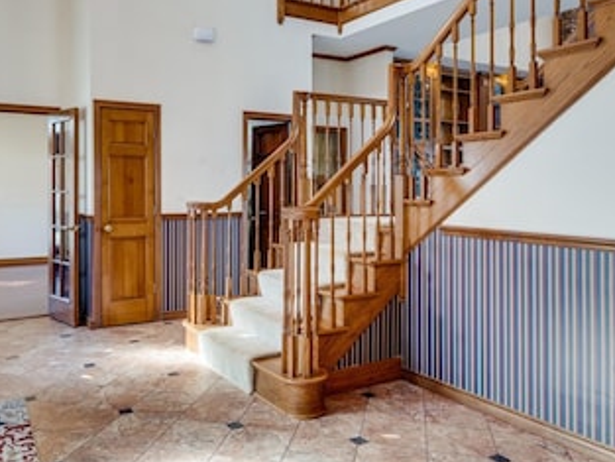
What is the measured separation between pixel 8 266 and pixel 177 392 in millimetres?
5938

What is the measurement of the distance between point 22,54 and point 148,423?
4.11 metres

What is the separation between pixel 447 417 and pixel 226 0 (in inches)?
178

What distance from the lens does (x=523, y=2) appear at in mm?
5923

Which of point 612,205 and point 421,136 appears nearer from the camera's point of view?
point 612,205

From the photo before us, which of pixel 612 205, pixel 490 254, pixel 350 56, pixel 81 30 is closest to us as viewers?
pixel 612 205

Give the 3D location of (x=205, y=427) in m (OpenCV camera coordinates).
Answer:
(-0.59, 1.09, 3.32)

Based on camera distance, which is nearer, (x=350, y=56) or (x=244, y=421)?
(x=244, y=421)

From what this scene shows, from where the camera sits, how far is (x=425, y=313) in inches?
158

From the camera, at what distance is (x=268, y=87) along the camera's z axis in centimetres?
626

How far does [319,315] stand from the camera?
151 inches

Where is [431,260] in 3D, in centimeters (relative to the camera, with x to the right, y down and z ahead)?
(78, 18, 392)

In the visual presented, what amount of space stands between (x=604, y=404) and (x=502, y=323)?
25.0 inches

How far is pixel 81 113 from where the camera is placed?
5.29m

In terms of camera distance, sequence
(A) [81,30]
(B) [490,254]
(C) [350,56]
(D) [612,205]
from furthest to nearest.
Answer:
(C) [350,56], (A) [81,30], (B) [490,254], (D) [612,205]

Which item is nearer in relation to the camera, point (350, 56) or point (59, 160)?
point (59, 160)

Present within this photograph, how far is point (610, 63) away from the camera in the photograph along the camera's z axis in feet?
9.65

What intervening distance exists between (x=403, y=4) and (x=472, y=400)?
399cm

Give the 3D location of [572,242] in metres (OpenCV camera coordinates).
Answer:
(1.34, 0.05, 3.17)

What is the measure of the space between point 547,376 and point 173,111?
4.00 m

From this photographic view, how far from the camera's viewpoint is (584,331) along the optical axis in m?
3.19

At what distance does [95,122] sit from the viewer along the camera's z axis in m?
5.17

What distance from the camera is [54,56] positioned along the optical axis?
223 inches
